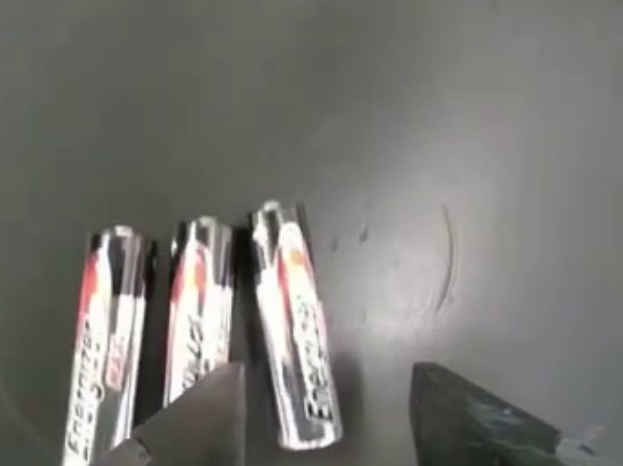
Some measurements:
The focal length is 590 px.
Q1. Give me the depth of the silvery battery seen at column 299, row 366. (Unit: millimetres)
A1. 124 mm

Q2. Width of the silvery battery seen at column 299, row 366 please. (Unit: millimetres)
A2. 13 mm

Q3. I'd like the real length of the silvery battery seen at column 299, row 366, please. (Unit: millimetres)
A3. 53 mm

